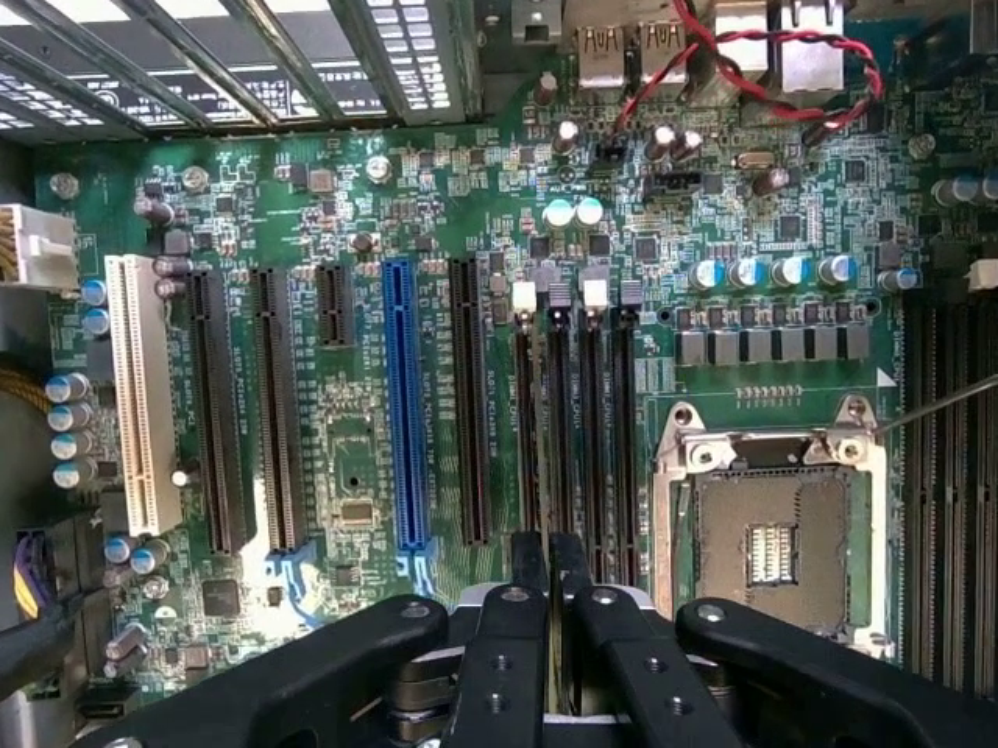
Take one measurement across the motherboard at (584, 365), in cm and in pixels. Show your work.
Actual size ~ 26.7 cm
Edge pixels: (80, 393), (904, 348)
Apparent size = sqrt((904 - 80)**2 + (393 - 348)**2) = 825 px
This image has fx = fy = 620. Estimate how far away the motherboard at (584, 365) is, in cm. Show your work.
Distance = focal length * actual size / apparent size = 620 * 26.7 / 825 = 20.1 cm
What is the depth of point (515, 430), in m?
0.199
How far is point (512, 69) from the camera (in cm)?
18.8
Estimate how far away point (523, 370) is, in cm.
19.5
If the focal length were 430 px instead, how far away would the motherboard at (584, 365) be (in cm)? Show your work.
Distance = focal length * actual size / apparent size = 430 * 26.7 / 825 = 13.9 cm
